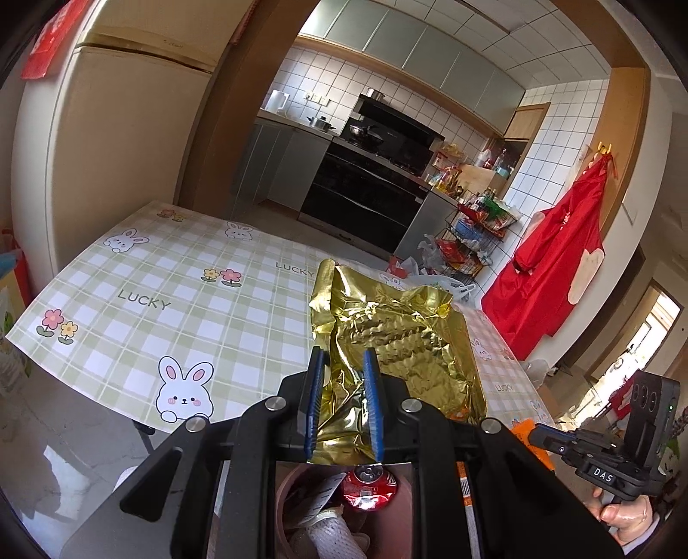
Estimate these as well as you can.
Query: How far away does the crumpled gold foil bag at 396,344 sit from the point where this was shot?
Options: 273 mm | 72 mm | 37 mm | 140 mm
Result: 140 mm
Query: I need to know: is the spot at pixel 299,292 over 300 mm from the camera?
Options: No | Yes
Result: Yes
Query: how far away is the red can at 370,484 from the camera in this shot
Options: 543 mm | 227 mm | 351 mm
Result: 351 mm
